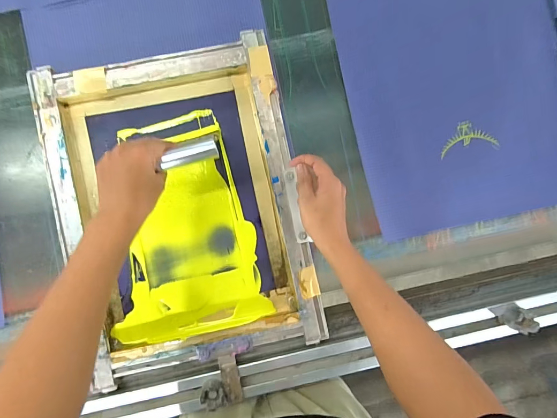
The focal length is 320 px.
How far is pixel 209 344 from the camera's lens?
499mm

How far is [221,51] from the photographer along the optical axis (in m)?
0.508

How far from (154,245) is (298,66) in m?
0.385

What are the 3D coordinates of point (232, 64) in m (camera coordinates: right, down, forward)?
(-0.075, -0.232, 0.514)

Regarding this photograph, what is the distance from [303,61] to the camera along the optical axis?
22.04 inches

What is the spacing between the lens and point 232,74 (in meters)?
0.521

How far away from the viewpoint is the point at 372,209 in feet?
1.837

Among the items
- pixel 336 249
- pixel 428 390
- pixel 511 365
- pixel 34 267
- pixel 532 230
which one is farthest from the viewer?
pixel 511 365

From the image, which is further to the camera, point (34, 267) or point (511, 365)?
point (511, 365)

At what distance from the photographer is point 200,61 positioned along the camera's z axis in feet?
1.655

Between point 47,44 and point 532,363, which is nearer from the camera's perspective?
point 47,44

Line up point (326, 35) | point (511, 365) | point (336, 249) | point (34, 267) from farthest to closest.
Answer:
point (511, 365)
point (326, 35)
point (34, 267)
point (336, 249)

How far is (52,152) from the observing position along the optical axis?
0.466 meters

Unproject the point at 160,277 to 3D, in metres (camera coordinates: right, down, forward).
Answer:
(-0.193, 0.112, 0.514)

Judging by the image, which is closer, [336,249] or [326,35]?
[336,249]

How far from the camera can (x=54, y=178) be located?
0.467 meters

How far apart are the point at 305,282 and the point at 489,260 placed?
1.283m

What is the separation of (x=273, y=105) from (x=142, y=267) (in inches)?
13.29

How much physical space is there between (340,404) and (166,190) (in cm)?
46.5

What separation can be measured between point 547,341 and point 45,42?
6.437 feet

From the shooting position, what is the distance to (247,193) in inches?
21.13

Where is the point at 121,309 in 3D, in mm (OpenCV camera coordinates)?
(-256, 163, 506)

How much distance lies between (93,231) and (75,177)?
20.7 cm
